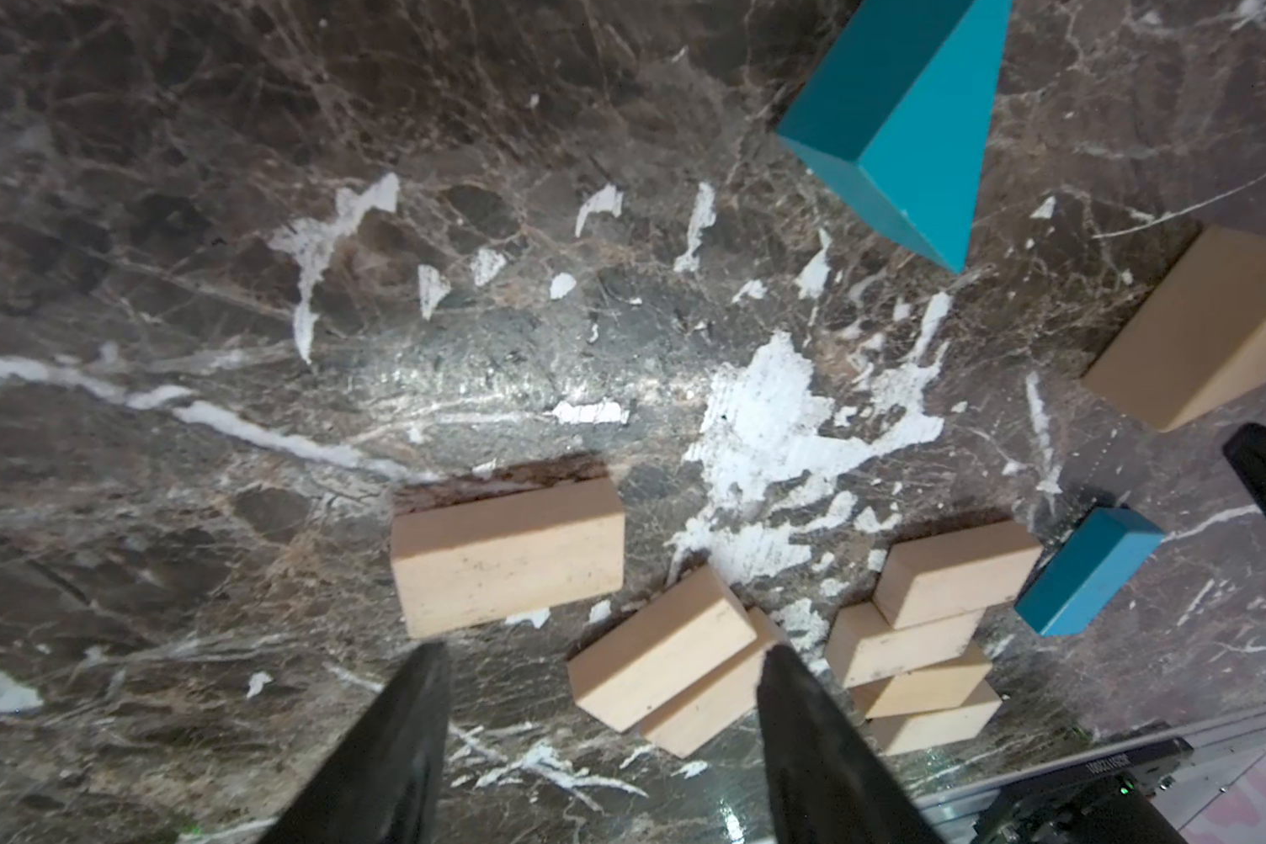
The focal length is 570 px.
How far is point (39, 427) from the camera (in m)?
0.11
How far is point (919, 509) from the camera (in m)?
0.21
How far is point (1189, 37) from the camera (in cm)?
14.2
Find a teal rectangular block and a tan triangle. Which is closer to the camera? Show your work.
Teal rectangular block: pixel (1113, 541), depth ≈ 23.3 cm
Tan triangle: pixel (1258, 359), depth ≈ 16.8 cm
Compare the depths: 16.8 < 23.3
Closer to the camera: tan triangle
